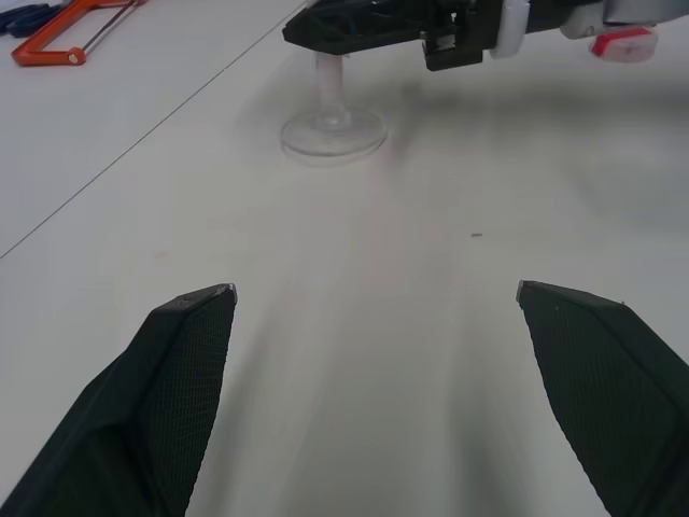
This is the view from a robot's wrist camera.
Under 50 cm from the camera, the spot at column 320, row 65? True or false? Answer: true
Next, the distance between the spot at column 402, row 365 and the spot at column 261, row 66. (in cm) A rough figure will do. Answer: approx. 29 cm
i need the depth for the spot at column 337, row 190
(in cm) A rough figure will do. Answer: approx. 23 cm
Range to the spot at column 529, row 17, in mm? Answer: approx. 209 mm
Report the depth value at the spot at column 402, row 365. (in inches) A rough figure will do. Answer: approx. 6 in
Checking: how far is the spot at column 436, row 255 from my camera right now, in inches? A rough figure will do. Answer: approx. 7 in
